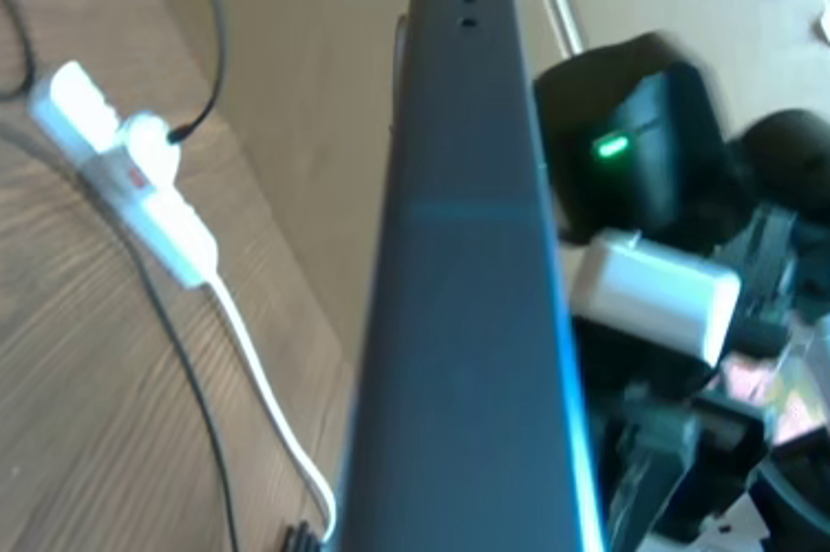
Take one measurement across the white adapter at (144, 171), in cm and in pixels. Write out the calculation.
True size ~ 20.3 cm
Edges: (56, 74), (217, 253)
Apparent size = sqrt((217 - 56)**2 + (253 - 74)**2) = 241 px
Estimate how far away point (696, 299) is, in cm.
19.0
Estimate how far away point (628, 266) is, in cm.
19.6
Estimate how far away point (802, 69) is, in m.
0.90
